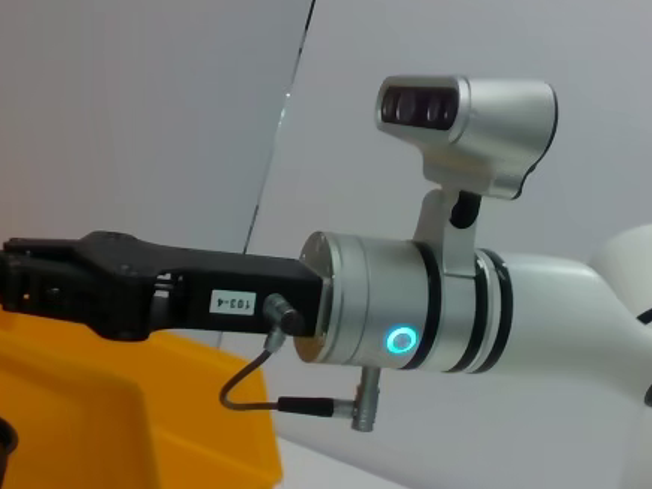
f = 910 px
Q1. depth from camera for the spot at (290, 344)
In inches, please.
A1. about 34.8 in

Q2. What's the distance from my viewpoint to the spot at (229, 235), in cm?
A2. about 87.1 cm

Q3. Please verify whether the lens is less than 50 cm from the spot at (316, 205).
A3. nope

